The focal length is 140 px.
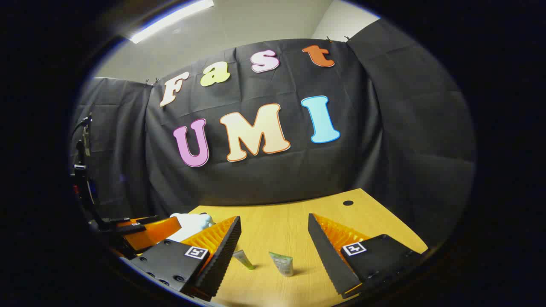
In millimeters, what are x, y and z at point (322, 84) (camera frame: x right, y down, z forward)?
(305, -519, 689)

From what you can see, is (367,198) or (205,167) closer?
(367,198)

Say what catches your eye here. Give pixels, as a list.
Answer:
- suitcase [192, 225]

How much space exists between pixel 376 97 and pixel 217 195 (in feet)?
4.333

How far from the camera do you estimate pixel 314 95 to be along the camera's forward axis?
704mm

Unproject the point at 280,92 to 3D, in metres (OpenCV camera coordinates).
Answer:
(0.041, -0.439, 0.722)

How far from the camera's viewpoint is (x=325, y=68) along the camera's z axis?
0.668 meters

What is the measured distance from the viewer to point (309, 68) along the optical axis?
2.240 feet

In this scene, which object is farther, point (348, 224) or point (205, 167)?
point (205, 167)

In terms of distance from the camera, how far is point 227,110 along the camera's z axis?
2.466 feet

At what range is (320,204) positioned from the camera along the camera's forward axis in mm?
669

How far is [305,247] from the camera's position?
1.271ft

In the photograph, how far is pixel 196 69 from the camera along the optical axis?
71.2 cm

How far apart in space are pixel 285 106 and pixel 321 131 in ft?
0.868

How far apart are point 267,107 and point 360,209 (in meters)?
0.790

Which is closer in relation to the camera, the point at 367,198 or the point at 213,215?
the point at 367,198

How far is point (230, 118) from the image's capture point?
2.473 feet

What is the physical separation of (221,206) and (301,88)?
39.57 inches
